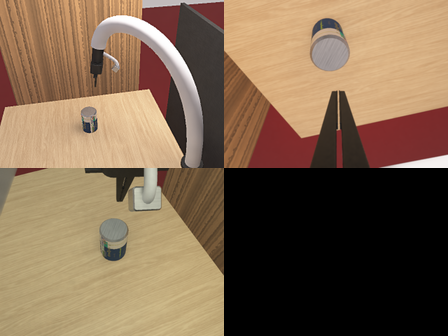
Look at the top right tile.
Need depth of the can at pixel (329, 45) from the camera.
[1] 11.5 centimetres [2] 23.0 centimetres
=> [2]
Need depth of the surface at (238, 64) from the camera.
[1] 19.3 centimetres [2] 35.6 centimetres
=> [2]
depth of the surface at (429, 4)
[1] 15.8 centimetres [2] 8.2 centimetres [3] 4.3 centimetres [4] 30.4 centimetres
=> [4]
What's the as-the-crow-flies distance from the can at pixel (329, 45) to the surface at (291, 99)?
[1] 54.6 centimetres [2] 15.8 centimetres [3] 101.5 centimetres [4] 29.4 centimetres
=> [4]
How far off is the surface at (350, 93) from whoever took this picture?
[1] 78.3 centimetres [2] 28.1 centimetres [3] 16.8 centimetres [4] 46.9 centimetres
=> [4]
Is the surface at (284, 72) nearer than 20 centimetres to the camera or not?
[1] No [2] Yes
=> [1]
